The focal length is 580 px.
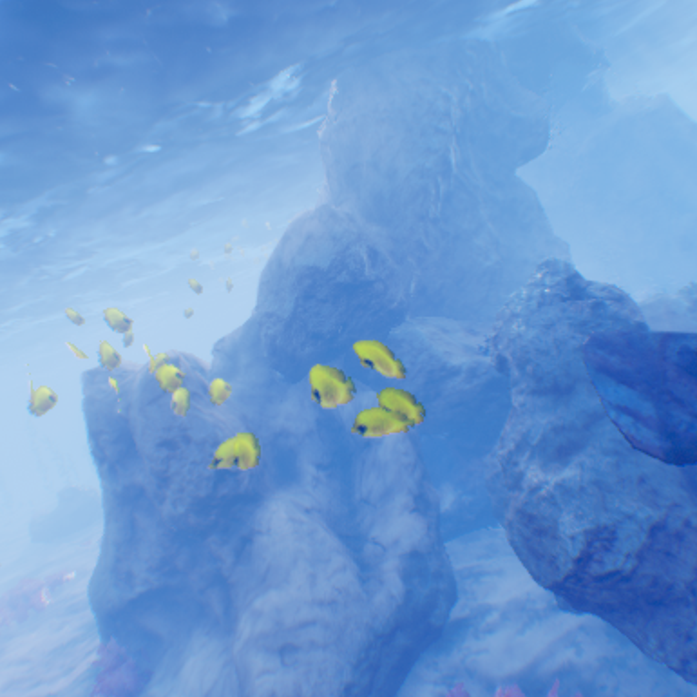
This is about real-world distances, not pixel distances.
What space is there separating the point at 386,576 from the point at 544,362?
520 centimetres

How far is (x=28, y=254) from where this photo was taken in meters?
23.3

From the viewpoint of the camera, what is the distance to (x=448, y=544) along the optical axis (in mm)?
15427

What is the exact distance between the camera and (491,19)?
18.4 m

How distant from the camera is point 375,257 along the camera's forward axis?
14.9 meters

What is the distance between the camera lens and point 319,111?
20461mm

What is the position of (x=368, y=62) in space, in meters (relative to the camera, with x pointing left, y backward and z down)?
(-0.62, -17.77, -9.14)

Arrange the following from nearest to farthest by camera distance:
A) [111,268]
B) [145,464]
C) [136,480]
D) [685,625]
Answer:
[685,625]
[145,464]
[136,480]
[111,268]

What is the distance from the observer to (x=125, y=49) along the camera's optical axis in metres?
11.8

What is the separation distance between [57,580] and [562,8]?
93.0ft

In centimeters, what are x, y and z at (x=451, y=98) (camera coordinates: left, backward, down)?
(-328, -1800, -804)

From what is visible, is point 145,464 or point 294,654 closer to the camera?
point 294,654

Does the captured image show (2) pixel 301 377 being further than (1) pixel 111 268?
No

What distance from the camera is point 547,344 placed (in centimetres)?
1122

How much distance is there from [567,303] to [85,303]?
3642 centimetres

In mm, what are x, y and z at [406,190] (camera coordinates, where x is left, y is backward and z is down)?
(-1656, -16418, -4601)

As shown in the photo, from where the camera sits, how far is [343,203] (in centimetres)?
1688

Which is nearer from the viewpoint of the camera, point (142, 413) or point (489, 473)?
point (142, 413)

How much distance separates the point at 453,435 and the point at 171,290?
40637 mm

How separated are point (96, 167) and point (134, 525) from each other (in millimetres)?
10754

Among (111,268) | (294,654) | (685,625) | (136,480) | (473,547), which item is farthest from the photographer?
(111,268)

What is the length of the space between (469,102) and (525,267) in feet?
19.4

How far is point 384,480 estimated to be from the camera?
13.3 m
